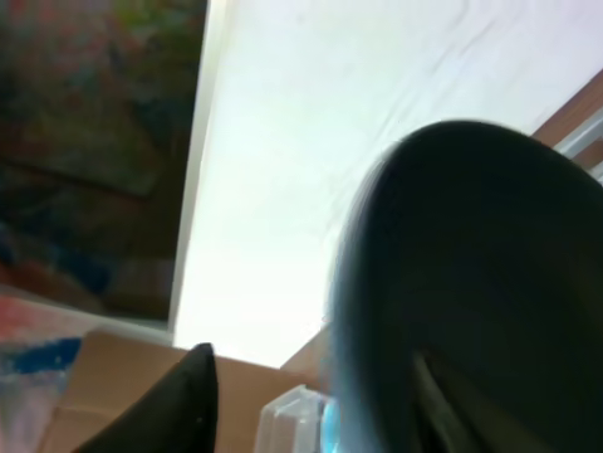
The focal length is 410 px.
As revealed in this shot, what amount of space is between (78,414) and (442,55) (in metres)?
1.274

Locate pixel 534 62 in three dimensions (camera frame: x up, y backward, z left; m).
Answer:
(0.158, -0.380, -0.224)

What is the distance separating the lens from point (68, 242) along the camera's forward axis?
137.8 centimetres

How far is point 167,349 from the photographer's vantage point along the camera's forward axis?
51.20 inches

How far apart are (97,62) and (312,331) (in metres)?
1.539

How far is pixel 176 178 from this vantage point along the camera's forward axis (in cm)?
161.9

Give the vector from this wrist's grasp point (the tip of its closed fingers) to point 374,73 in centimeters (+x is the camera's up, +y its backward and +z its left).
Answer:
(19.2, -32.1, -7.3)

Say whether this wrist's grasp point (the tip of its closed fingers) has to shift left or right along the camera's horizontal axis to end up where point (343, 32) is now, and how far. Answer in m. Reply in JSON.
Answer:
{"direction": "right", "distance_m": 0.037}

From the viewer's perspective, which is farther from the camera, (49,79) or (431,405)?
(49,79)

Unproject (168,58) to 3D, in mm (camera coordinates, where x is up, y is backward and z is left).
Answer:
(796, -1944, 627)

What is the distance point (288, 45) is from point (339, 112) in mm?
95

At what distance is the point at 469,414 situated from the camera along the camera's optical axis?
67 millimetres

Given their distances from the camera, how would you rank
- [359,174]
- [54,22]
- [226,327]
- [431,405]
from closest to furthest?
[431,405] < [359,174] < [226,327] < [54,22]

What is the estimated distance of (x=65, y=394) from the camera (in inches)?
45.86

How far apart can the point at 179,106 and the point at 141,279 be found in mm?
827

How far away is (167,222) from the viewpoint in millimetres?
1516

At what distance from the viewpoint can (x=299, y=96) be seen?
45.4 centimetres

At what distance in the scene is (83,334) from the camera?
1.256 m

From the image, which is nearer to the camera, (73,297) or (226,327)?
(226,327)

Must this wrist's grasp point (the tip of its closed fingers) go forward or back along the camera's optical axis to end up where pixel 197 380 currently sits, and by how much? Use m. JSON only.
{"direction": "back", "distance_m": 0.020}

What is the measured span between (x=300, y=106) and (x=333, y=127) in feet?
0.153

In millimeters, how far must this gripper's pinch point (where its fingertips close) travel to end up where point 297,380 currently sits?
1083

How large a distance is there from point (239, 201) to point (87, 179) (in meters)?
1.122

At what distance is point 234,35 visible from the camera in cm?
40.9

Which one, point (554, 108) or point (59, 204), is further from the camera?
point (59, 204)

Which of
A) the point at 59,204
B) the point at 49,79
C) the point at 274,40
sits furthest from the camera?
the point at 49,79

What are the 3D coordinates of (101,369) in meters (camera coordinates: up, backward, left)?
(-0.421, -1.220, 0.590)
